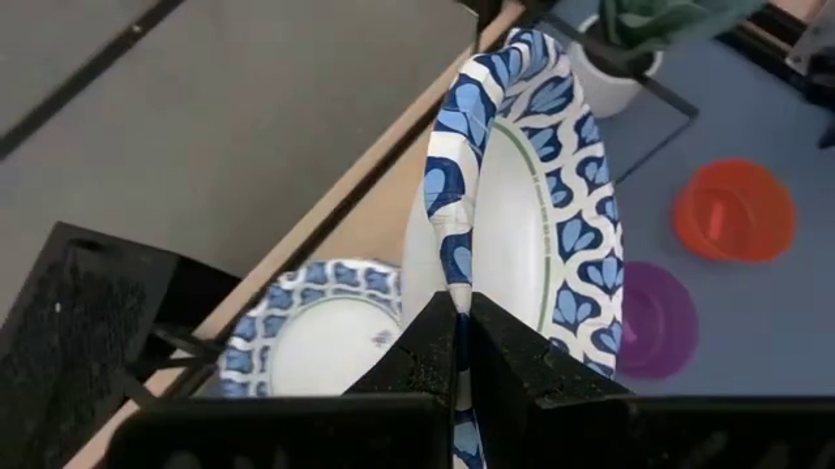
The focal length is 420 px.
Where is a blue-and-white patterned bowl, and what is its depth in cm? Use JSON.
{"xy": [317, 331], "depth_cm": 37.7}
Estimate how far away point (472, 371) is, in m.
0.090
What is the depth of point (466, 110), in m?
0.114
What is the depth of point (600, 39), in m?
0.462
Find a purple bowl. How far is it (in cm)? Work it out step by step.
Position in the image: (659, 343)
Endpoints: (655, 378), (664, 270)
Span in the image = √((664 − 655)² + (378 − 270)²) = 108 px
Physical span ≈ 11.8 cm
Distance from the camera = focal length × physical span / span in the image = 420 × 11.8 / 108 = 45.9 cm
